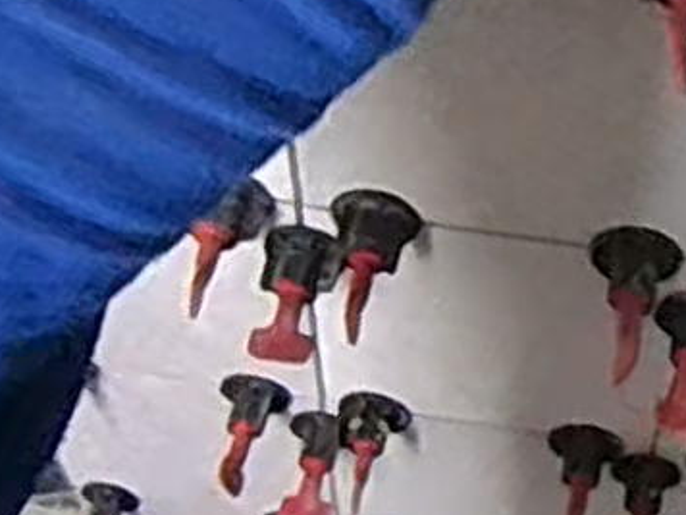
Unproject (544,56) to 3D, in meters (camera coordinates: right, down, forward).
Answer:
(0.062, -0.061, 0.440)

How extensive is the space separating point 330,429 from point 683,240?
0.735ft

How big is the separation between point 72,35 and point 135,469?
92.3 centimetres

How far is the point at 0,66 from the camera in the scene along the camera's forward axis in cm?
16.3

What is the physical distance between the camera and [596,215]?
493 mm

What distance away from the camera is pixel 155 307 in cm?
102.8

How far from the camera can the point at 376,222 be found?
0.51 metres

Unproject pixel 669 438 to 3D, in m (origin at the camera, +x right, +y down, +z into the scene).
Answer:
(0.143, 0.079, 0.619)

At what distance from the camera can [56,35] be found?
0.16m

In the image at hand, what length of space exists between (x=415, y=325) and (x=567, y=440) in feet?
0.29

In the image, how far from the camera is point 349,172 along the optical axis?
50.1 cm

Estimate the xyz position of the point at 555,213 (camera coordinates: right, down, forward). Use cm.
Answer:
(7.4, -1.6, 49.9)

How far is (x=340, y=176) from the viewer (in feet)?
1.65

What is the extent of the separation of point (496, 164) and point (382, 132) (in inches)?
1.57

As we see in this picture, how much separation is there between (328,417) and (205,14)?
0.51 meters

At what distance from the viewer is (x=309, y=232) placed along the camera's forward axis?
0.54 metres

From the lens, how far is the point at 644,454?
0.62m

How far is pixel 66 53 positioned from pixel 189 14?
14mm
